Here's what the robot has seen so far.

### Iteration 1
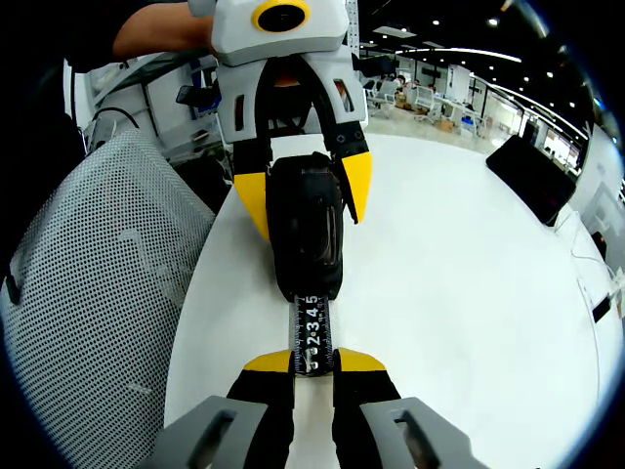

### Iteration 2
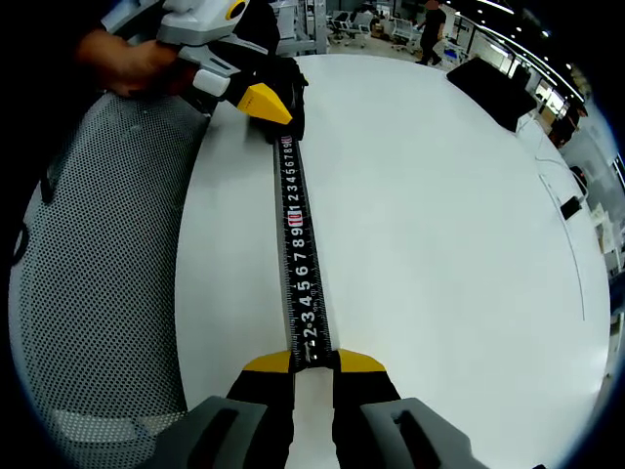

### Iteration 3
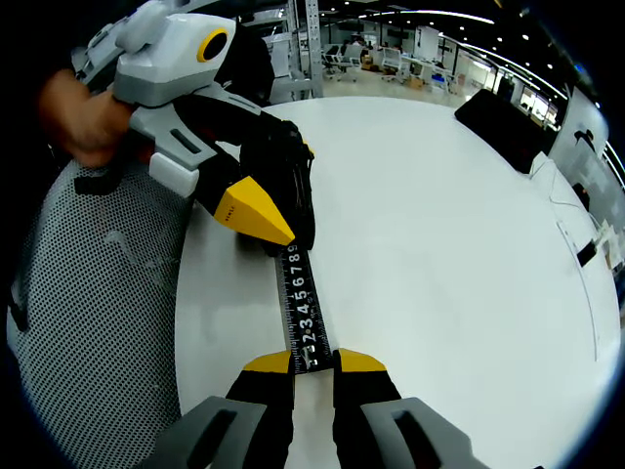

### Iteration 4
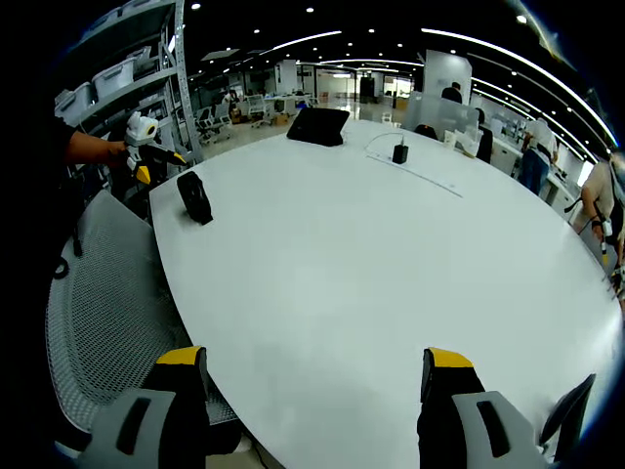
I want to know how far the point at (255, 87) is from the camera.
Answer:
420.8 cm.
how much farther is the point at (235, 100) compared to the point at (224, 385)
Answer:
376.2 cm.
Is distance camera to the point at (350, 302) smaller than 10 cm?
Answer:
No.
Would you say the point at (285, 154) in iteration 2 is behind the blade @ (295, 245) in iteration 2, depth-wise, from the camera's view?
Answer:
Yes.
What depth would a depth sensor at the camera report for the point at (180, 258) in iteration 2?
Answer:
15.5 cm.
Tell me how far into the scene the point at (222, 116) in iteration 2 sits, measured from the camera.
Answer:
22.8 cm.
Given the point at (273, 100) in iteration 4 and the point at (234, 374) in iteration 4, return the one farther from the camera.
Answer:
The point at (273, 100) in iteration 4.
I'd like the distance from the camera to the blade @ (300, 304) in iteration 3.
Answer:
12.1 cm.
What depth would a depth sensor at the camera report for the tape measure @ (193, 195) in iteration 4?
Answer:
33.3 cm.
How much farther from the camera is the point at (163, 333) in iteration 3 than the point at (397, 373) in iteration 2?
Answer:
2.8 cm.
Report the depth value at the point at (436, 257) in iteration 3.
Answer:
15.6 cm.
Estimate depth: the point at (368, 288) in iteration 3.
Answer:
14.7 cm.
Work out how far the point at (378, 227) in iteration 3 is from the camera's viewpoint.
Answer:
17.5 cm.
